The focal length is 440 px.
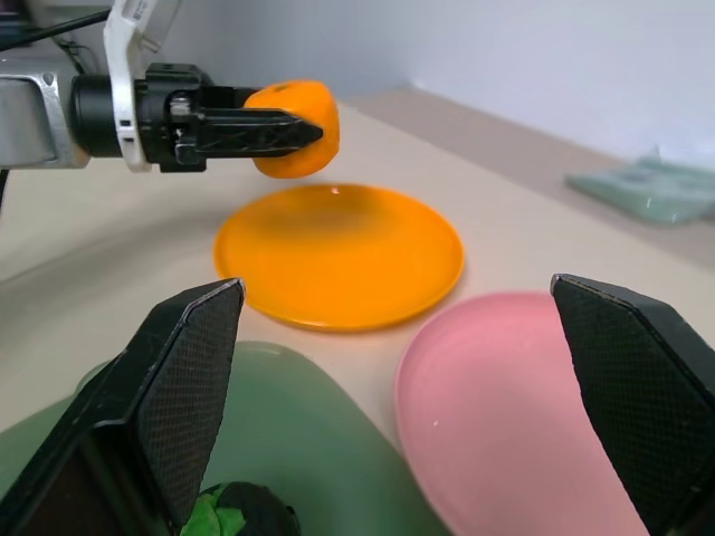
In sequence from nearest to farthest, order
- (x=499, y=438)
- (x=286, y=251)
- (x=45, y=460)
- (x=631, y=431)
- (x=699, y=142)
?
(x=45, y=460), (x=631, y=431), (x=499, y=438), (x=286, y=251), (x=699, y=142)

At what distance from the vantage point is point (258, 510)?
6.30 inches

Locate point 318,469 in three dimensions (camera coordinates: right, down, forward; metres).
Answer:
(-0.017, 0.104, 0.225)

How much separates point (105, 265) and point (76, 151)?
135 millimetres

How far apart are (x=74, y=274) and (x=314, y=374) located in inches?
9.01

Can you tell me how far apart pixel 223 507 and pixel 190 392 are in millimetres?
110

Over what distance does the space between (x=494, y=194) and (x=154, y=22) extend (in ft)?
1.191

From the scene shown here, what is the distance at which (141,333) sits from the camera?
6.9 centimetres

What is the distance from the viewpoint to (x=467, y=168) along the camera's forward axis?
54.7 cm

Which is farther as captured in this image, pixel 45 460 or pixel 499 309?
pixel 499 309

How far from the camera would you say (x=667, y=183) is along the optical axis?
0.510 meters

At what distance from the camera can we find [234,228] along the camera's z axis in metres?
0.396

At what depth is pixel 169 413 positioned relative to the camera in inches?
2.53

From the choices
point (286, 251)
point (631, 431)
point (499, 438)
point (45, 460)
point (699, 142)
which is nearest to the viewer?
point (45, 460)

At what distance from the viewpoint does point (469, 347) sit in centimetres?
29.2

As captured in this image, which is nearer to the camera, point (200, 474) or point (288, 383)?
point (200, 474)

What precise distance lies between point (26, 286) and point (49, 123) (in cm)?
16.3

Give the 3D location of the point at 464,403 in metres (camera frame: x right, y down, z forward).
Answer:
(0.065, 0.079, 0.256)

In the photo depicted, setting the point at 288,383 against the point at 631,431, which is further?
the point at 288,383

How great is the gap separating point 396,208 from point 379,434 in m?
0.245

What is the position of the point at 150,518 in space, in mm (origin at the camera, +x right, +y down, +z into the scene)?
(-29, 36, 63)

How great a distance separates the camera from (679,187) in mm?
501

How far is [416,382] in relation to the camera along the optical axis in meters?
0.269
